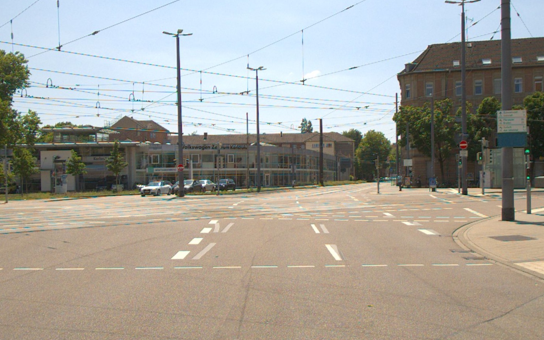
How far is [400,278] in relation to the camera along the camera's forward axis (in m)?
10.2

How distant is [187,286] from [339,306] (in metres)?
2.60

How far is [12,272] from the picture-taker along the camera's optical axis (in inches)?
418

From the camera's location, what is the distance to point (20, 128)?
75863mm

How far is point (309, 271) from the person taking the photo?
35.8ft

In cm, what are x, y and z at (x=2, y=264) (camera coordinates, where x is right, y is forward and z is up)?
(-505, 1176, -168)

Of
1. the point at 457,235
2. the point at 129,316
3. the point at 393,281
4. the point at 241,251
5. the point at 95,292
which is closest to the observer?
the point at 129,316

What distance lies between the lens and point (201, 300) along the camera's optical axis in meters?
8.19

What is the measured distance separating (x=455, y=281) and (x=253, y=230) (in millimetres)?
9984

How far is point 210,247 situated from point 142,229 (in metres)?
5.12

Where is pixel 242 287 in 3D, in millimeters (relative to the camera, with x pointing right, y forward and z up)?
(-425, 9212, -1636)

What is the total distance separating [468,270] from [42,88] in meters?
21.4

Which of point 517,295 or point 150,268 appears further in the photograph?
point 150,268

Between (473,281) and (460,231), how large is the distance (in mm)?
9157

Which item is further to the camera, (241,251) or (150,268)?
(241,251)

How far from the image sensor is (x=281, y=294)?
8683mm

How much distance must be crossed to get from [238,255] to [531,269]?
5.71 metres

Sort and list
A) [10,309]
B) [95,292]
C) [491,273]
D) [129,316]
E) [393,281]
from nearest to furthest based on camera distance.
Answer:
1. [129,316]
2. [10,309]
3. [95,292]
4. [393,281]
5. [491,273]

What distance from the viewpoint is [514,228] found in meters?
19.0

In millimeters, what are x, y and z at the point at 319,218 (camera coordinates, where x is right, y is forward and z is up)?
(1783, 23649, -1739)

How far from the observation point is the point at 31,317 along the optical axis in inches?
280

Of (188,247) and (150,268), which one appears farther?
(188,247)

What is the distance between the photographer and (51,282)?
31.7 ft
